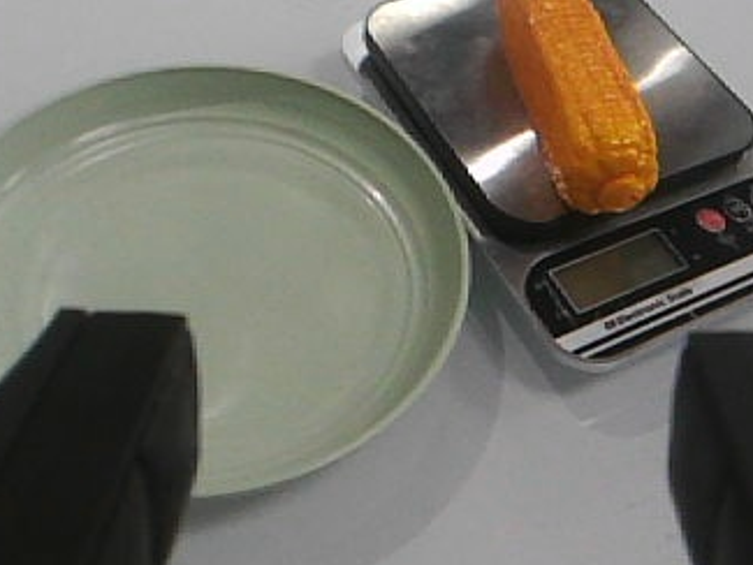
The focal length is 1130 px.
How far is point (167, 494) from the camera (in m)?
0.101
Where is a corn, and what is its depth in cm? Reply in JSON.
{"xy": [591, 119], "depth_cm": 42.5}
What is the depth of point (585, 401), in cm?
42.8
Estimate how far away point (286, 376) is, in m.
0.409
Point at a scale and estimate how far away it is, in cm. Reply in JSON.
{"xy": [605, 285], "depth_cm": 43.7}
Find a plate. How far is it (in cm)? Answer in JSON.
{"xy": [242, 200], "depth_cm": 46.5}
